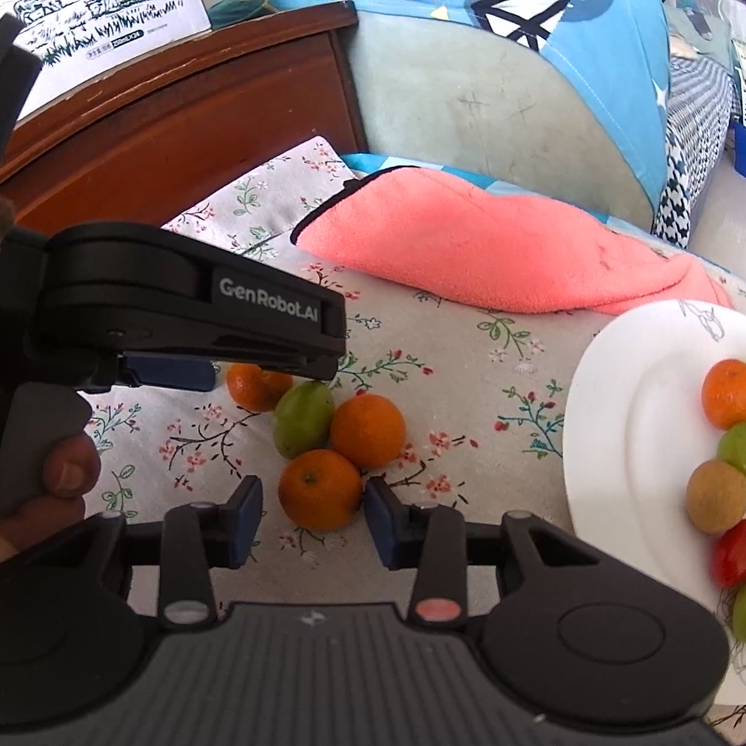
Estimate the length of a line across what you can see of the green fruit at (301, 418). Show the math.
Physical size ≈ 2.8 cm
Endpoints: (273, 431), (334, 405)
Apparent size = √((334 - 273)² + (431 - 405)²) = 66 px
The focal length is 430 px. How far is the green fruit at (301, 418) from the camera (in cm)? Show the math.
Depth = focal length · physical size / apparent size = 430 · 2.8 / 66 = 18.2 cm
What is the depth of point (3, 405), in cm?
8.9
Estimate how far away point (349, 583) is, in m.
0.15
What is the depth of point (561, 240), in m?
0.21
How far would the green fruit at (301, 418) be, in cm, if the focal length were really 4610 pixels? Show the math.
Depth = focal length · physical size / apparent size = 4610 · 2.8 / 66 = 195.6 cm
